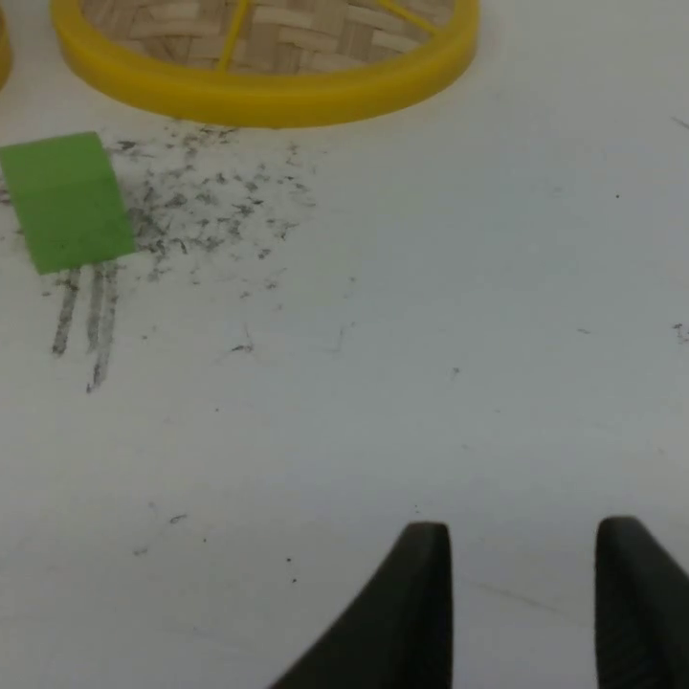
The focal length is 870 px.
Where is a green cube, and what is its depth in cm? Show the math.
Position in the image: (64, 202)
Endpoints: (49, 138), (86, 264)
Span in the image = √((86 - 49)² + (264 - 138)²) = 131 px
Real span ≈ 4.0 cm
Distance = focal length · real span / span in the image = 870 · 4.0 / 131 = 26.6 cm
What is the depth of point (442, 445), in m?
0.242
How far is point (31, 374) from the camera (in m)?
0.249
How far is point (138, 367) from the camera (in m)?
0.253
